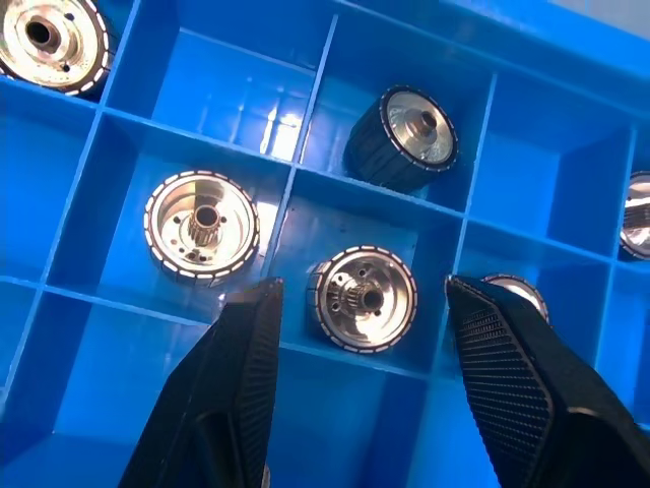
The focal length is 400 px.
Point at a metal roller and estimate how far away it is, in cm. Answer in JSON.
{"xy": [362, 292], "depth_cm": 14.2}
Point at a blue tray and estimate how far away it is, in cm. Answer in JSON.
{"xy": [242, 90], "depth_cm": 16.3}
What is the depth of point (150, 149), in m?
0.14
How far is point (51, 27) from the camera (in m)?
0.12
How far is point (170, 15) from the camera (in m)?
0.14
